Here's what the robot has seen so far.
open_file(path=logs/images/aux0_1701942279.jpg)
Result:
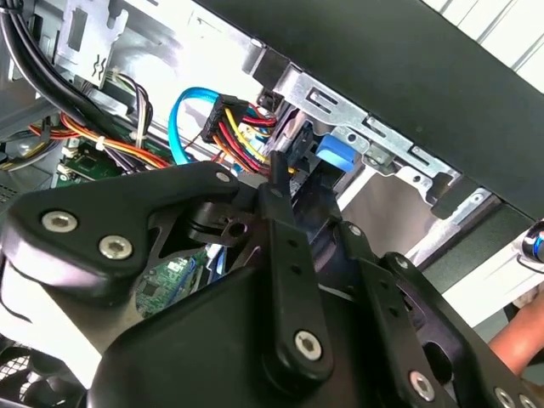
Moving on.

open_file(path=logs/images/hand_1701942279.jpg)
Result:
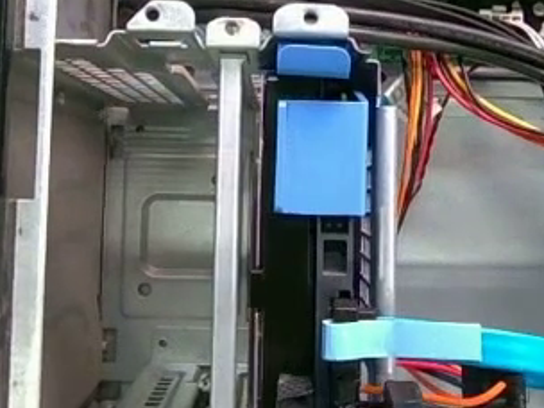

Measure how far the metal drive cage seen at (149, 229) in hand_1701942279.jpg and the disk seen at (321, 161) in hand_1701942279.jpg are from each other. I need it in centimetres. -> 16.9 cm
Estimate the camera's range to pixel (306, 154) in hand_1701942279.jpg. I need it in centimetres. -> 16.0 cm
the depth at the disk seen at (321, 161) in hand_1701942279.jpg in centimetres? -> 16.0 cm
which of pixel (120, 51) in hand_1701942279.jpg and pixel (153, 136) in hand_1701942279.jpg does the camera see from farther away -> pixel (153, 136) in hand_1701942279.jpg
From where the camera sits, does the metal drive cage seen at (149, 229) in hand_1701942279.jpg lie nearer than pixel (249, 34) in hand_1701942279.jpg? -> nope
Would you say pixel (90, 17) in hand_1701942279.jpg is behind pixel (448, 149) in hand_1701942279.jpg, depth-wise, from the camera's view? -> nope
